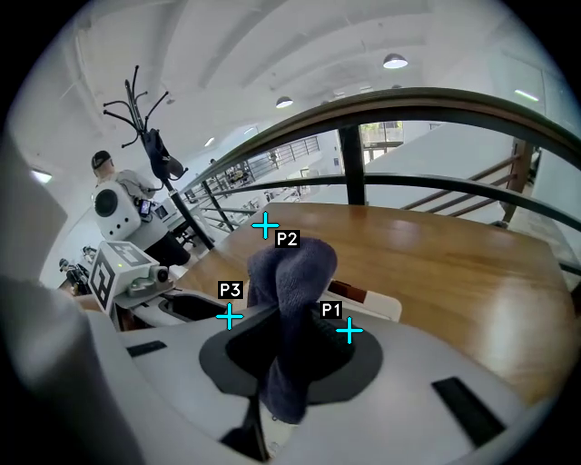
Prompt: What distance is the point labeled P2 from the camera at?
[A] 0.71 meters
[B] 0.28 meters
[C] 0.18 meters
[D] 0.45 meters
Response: D

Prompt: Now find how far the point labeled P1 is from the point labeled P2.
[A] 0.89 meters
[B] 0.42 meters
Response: B

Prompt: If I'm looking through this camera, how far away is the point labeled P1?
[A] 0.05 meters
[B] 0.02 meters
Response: A

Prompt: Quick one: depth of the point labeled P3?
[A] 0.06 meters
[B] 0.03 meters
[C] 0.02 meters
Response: A

